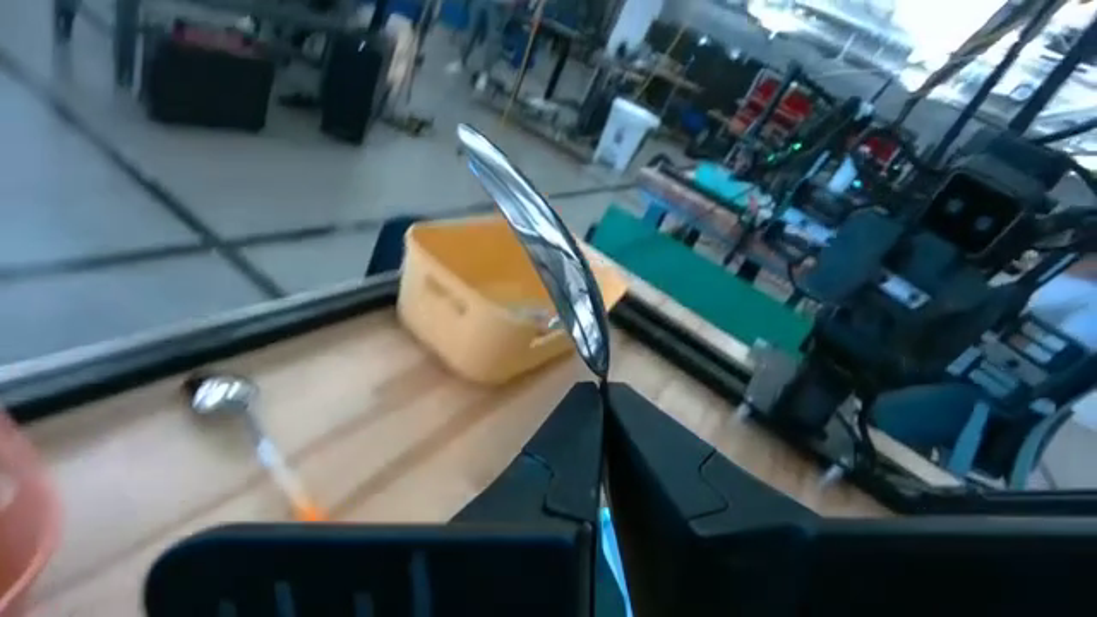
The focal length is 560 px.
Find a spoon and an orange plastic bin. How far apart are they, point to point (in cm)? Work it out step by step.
Spoon: at (223, 393), depth ~ 33.5 cm
Orange plastic bin: at (473, 305), depth ~ 41.7 cm
Gap in the image plane ~ 15.1 cm
Depth gap = 41.7 - 33.5 = 8.2 cm
Total distance = sqrt(gap in the image plane**2 + depth gap**2) = sqrt(15.1**2 + 8.2**2) = 17.2 cm
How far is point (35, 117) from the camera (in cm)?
211.4
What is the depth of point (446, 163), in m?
3.708
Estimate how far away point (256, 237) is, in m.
2.067
